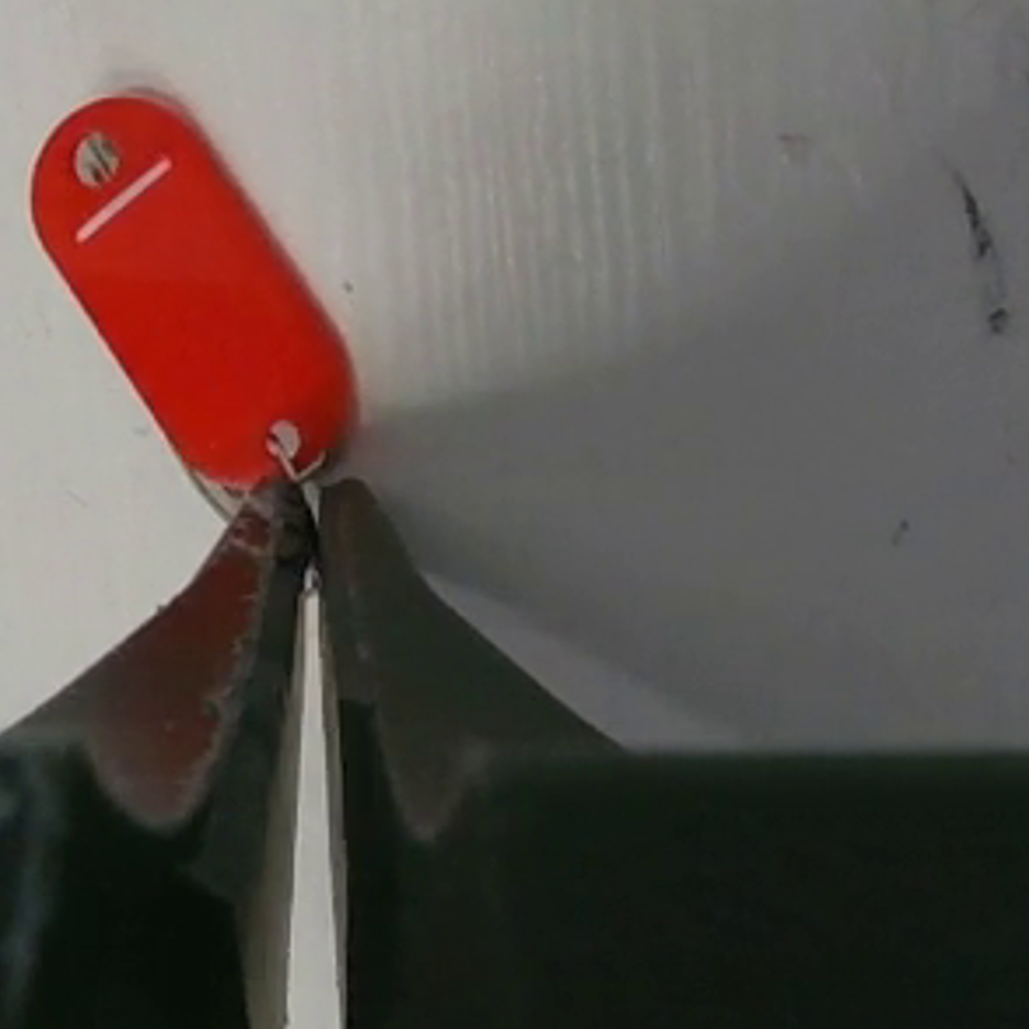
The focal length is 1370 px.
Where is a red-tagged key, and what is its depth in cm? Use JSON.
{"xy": [194, 299], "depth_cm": 15.1}
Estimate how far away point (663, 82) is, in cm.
11.6
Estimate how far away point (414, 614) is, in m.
0.103
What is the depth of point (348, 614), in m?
0.103
